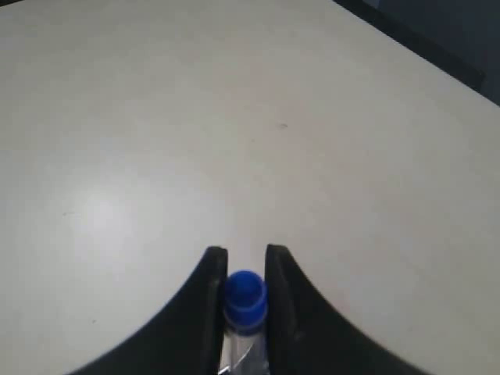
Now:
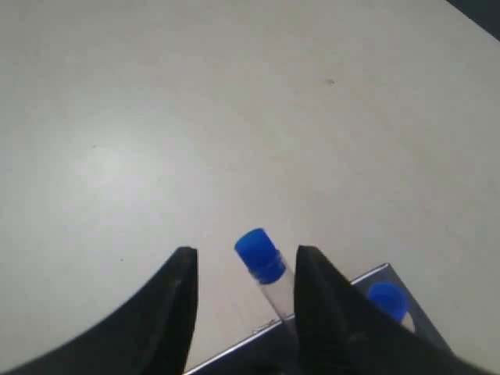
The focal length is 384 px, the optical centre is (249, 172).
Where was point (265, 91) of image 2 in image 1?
[226, 143]
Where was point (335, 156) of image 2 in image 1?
[293, 198]
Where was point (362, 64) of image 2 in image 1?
[314, 107]
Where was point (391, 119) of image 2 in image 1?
[343, 157]
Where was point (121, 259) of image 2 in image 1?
[98, 323]
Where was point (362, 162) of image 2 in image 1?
[319, 201]
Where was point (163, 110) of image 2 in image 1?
[133, 173]
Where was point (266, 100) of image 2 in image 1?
[227, 152]
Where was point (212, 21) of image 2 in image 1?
[174, 82]
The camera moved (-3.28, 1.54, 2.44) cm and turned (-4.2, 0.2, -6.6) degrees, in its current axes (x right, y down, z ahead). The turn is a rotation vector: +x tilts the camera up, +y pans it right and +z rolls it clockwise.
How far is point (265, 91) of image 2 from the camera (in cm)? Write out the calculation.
In image 1: (226, 143)
Lens distortion: small
Corrected for the turn = (226, 143) rotated by (4.2, -0.2, 6.6) degrees = (230, 112)
Shift in x = 230 − 265 = -35 px
Pixels from centre = 230 − 249 = -19 px
Depth = (focal length × move right − pixels from centre × move ahead) ÷ shift = (384 × (-3.28) − (-19) × 2.44) ÷ (-35) = (-1259.52 − (-46.36)) ÷ (-35) = -1213.16 ÷ (-35) = 34.7 cm
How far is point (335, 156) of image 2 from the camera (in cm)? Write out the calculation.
In image 1: (293, 198)
Lens distortion: small
Corrected for the turn = (293, 198) rotated by (4.2, -0.2, 6.6) degrees = (290, 175)
Shift in x = 290 − 335 = -45 px
Pixels from centre = 290 − 249 = 41 px
Depth = (focal length × move right − pixels from centre × move ahead) ÷ shift = (384 × (-3.28) − 41 × 2.44) ÷ (-45) = (-1259.52 − 100.04) ÷ (-45) = -1359.56 ÷ (-45) = 30.2 cm
